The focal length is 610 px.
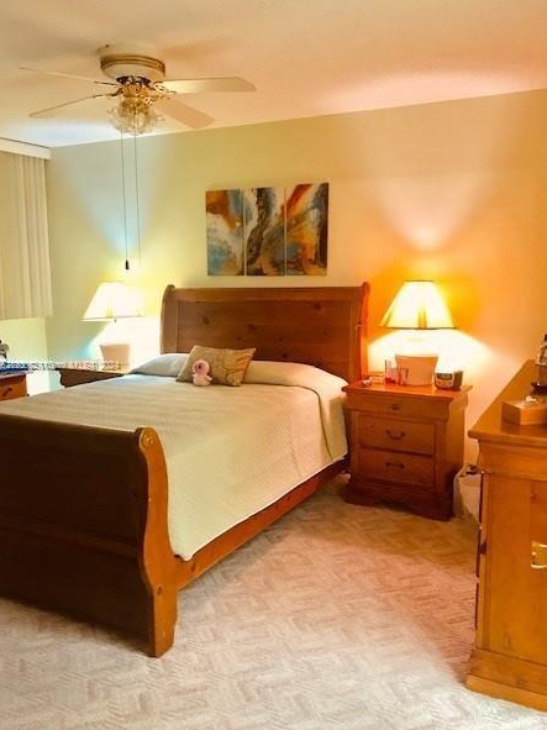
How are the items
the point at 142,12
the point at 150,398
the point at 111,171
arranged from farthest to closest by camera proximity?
the point at 111,171
the point at 150,398
the point at 142,12

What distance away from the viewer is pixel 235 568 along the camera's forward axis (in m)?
2.91

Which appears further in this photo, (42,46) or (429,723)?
(42,46)

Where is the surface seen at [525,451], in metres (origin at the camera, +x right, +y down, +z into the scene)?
(0.77, 0.26, 1.87)

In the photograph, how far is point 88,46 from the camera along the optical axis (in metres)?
2.78

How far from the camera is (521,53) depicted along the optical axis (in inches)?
113

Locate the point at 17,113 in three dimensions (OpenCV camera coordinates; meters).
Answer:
(-1.64, -1.62, 3.94)

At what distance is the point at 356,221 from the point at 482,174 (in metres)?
0.82

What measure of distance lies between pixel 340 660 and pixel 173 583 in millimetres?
660

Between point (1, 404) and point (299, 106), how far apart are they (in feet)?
8.07

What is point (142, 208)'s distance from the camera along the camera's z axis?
481 centimetres

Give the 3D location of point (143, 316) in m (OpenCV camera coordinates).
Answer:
(-1.02, -0.38, 4.85)

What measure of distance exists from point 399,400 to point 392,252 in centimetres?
103

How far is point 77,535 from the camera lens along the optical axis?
7.63 feet

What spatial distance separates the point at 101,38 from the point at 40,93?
0.99m

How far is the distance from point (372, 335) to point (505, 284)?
888 millimetres

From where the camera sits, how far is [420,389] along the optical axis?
3.57 m

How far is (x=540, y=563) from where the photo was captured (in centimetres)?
115

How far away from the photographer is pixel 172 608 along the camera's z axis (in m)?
2.26

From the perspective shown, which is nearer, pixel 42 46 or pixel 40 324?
pixel 42 46

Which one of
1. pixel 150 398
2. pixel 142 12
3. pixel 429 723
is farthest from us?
pixel 150 398

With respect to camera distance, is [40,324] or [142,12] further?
[40,324]

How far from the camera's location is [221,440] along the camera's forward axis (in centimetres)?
267
